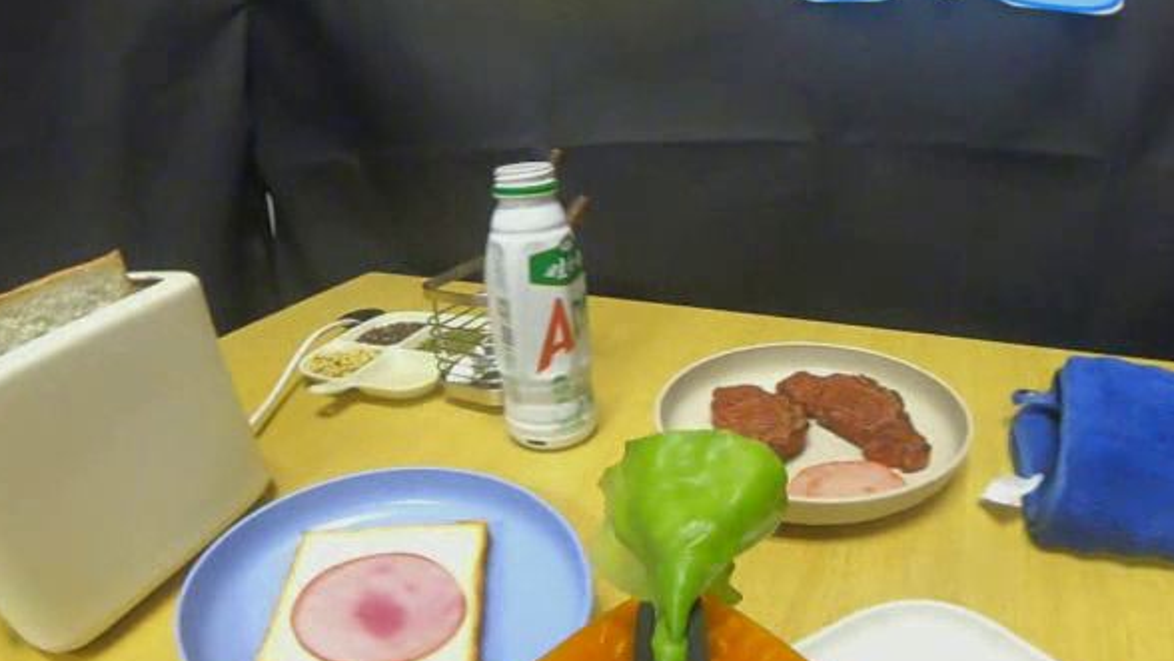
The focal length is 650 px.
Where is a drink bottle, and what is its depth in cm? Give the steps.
Location: (538, 304)
Opposite edges: (489, 310), (586, 301)
Apparent size = √((586 - 489)² + (310 - 301)²) = 97 px
Real size ≈ 6.1 cm
Depth = focal length · real size / apparent size = 650 · 6.1 / 97 = 40.9 cm
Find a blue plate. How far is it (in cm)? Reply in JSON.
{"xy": [230, 604], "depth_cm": 24.7}
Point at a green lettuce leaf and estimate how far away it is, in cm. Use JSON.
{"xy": [687, 506], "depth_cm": 14.7}
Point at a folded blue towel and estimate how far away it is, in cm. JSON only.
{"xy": [1161, 458], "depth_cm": 26.7}
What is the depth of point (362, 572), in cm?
28.2
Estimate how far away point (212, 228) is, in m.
0.857
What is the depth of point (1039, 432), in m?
0.374
